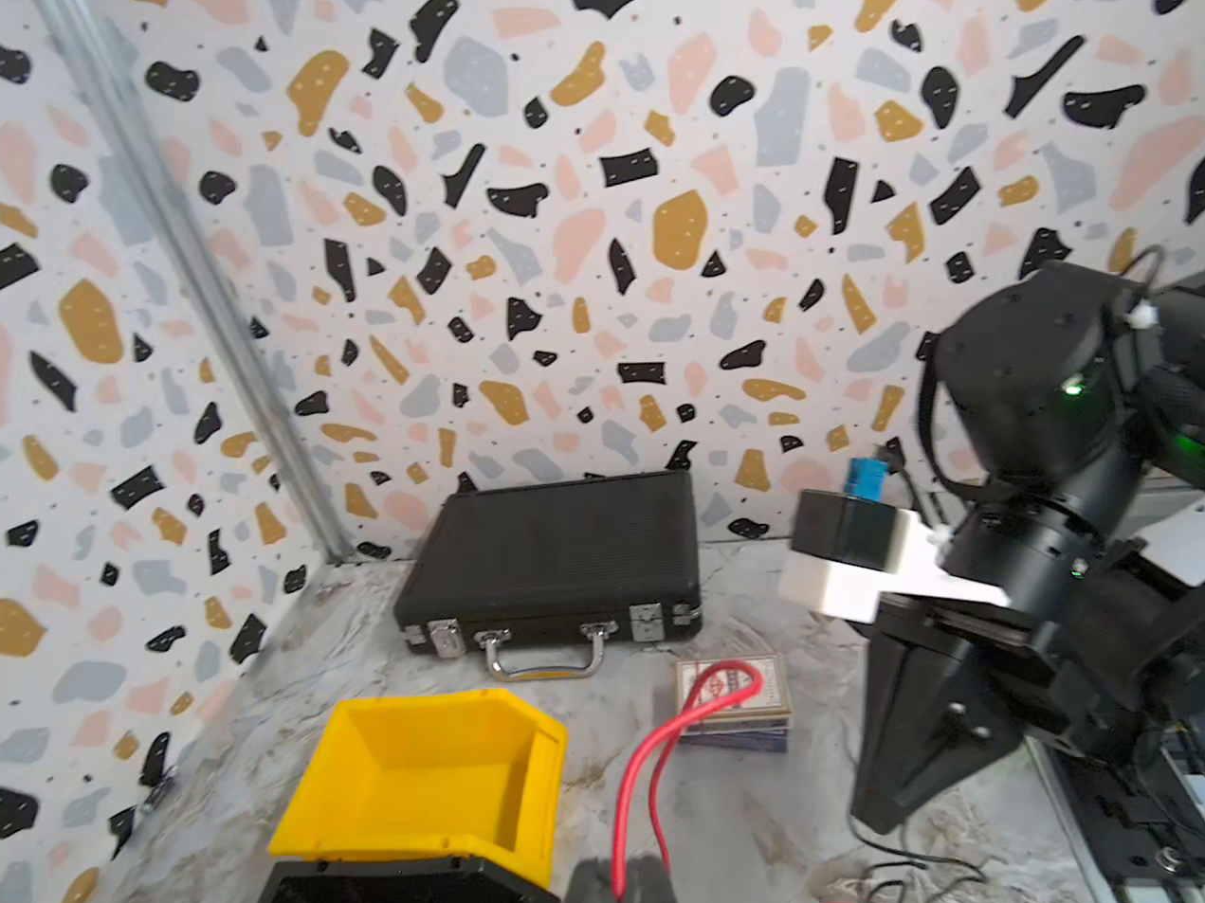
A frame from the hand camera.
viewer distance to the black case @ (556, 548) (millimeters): 649
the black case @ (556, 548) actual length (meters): 0.29
